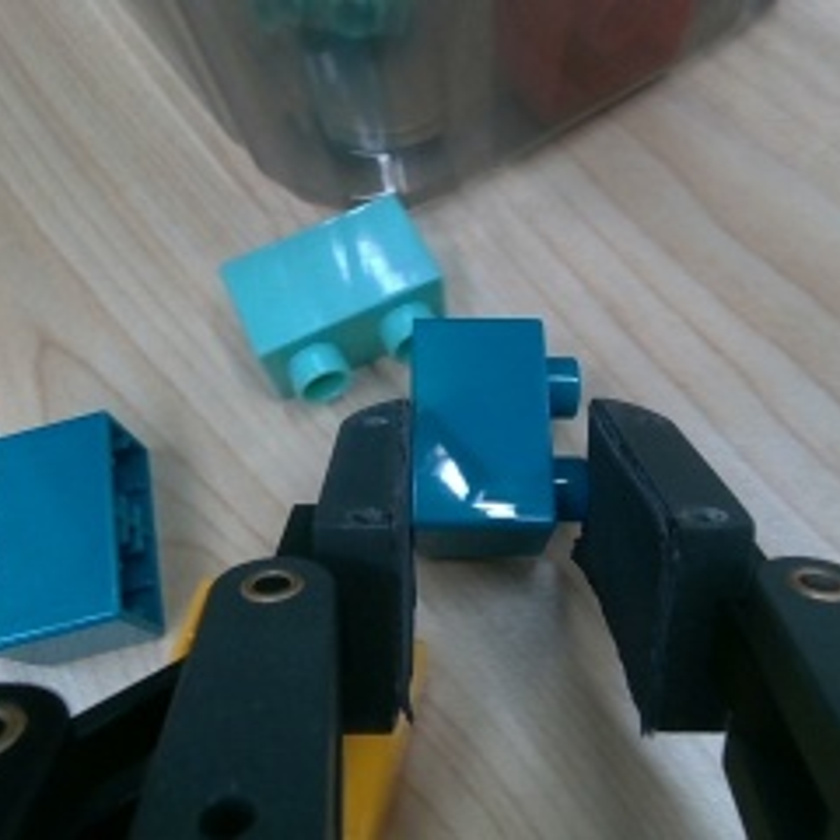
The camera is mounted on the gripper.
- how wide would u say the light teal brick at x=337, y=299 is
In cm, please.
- 3.2 cm.
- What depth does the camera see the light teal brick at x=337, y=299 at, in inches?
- 4.7 in.
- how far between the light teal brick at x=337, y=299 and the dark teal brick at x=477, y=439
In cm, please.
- 4.1 cm.
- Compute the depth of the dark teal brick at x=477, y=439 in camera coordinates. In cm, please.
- 9.0 cm.
